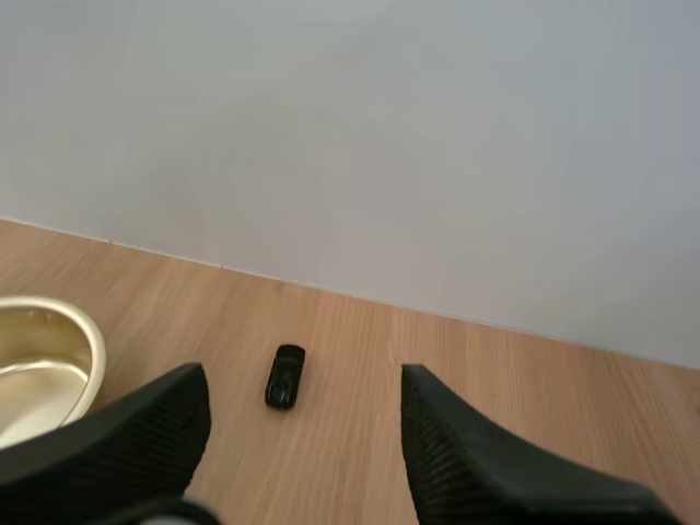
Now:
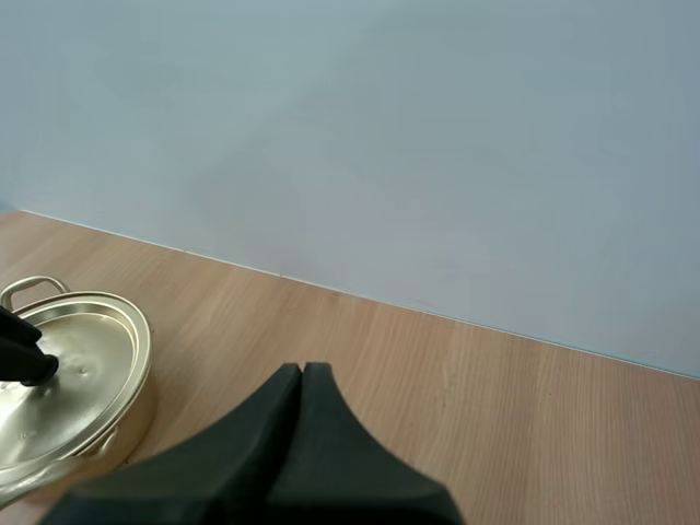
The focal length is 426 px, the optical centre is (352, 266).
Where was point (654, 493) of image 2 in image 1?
[558, 433]
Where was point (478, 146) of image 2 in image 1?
[430, 149]
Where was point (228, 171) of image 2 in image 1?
[177, 158]
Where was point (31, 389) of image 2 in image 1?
out of view
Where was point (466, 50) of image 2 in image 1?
[429, 67]
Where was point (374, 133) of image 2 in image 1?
[338, 132]
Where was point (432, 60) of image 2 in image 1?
[399, 72]
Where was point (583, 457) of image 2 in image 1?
[506, 412]
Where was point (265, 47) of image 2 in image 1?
[237, 40]
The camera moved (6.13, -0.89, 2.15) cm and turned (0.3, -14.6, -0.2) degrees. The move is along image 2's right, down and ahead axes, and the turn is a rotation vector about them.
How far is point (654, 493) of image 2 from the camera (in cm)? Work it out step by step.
Same point in image 1: (558, 433)
Lens distortion: small
With the camera's turn undone = (558, 433) rotated by (-0.3, 14.6, 0.2) degrees = (715, 467)
Disparity in x = 715 - 654 = 61 px
Pixels from centre = 715 - 352 = 363 px
Depth = (focal length · move right - pixels from centre · move ahead) / disparity = (426 · 6.13 - 363 · 2.15) / 61 = (2611.38 - 780.45) / 61 = 1830.93 / 61 = 30.0 cm
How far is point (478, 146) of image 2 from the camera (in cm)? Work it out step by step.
Same point in image 1: (430, 149)
Lens distortion: small
With the camera's turn undone = (430, 149) rotated by (-0.3, 14.6, 0.2) degrees = (551, 142)
Disparity in x = 551 - 478 = 73 px
Pixels from centre = 551 - 352 = 199 px
Depth = (focal length · move right - pixels from centre · move ahead) / disparity = (426 · 6.13 - 199 · 2.15) / 73 = (2611.38 - 427.85) / 73 = 2183.53 / 73 = 29.9 cm
